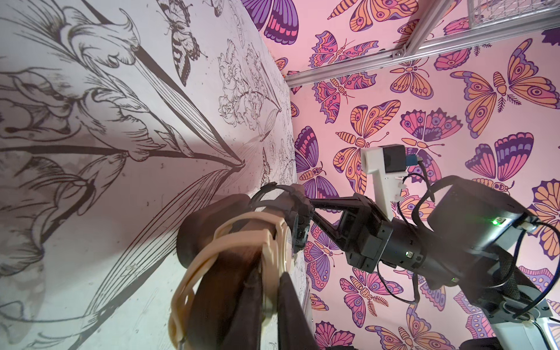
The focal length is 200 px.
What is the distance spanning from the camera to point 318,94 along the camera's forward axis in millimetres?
753

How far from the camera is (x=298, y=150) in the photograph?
0.78 m

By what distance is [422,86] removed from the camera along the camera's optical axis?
2.117 feet

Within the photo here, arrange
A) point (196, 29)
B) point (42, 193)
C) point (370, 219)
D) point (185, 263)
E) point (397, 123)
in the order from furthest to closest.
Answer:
point (397, 123), point (370, 219), point (196, 29), point (185, 263), point (42, 193)

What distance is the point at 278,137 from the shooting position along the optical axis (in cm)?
53.3

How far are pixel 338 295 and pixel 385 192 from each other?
26.16 inches

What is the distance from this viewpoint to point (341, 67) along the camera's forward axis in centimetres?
70.2

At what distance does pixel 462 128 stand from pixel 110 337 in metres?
0.88

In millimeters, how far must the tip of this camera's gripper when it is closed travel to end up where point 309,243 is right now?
732

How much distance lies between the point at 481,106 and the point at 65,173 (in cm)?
91.5

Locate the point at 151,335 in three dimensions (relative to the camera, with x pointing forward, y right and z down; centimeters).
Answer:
(13.9, -8.4, 10.9)

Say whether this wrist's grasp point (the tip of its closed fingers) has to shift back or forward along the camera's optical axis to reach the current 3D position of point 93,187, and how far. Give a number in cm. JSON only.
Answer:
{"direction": "forward", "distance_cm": 1.8}

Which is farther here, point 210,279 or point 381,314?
point 381,314

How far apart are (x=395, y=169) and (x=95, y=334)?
29.9cm

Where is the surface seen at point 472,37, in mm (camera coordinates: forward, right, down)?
(585, 603, -375)

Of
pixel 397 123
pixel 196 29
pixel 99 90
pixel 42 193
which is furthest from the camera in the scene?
pixel 397 123

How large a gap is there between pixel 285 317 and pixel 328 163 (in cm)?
71.7

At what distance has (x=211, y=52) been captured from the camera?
0.25m

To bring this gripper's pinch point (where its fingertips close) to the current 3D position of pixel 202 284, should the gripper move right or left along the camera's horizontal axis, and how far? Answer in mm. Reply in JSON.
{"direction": "left", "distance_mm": 34}

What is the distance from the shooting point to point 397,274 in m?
0.69

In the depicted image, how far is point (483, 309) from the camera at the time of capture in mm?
239

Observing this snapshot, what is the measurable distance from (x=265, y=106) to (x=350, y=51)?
40.4 centimetres

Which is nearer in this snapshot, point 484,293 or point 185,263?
point 185,263

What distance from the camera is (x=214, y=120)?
0.788 ft

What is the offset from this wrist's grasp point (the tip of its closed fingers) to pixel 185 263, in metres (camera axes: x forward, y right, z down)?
(0.071, -0.072, 0.022)

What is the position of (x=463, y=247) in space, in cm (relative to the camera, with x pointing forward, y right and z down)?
(22.3, 21.9, 8.1)
